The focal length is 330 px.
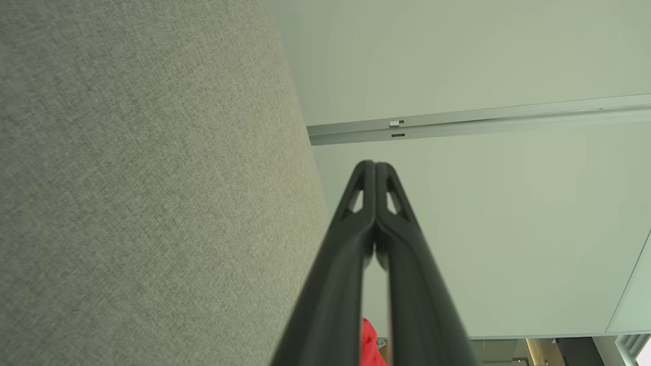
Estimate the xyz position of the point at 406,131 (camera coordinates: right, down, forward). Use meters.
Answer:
(0.196, -0.126, 0.763)

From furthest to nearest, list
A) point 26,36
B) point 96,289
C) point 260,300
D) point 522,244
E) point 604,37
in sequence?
point 522,244 → point 604,37 → point 260,300 → point 96,289 → point 26,36

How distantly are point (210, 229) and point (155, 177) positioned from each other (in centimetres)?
5.8

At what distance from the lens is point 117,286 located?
0.173 meters

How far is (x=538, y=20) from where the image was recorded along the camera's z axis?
56.2cm

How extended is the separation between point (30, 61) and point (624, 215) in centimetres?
111.3

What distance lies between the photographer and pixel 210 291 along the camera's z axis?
0.778 ft

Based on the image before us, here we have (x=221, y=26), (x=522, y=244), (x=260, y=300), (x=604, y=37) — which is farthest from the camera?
(x=522, y=244)

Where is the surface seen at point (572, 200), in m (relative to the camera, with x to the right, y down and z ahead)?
(0.635, 0.048, 0.768)

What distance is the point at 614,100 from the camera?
61.4 centimetres

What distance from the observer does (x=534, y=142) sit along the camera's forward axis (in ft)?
2.312

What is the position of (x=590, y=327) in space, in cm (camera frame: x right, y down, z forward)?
(90.4, 50.2, 103.2)

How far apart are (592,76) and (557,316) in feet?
2.707

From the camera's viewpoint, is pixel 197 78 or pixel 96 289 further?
pixel 197 78

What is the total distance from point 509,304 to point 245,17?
1152 mm

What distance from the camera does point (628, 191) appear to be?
28.58 inches

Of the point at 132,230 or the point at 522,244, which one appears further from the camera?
the point at 522,244

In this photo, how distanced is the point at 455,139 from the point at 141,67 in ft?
2.297

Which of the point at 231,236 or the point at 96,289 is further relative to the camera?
the point at 231,236

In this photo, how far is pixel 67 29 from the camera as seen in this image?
145 mm

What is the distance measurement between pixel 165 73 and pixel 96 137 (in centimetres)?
5.8

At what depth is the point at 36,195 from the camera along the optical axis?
0.139 metres

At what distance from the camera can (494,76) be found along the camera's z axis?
642 mm
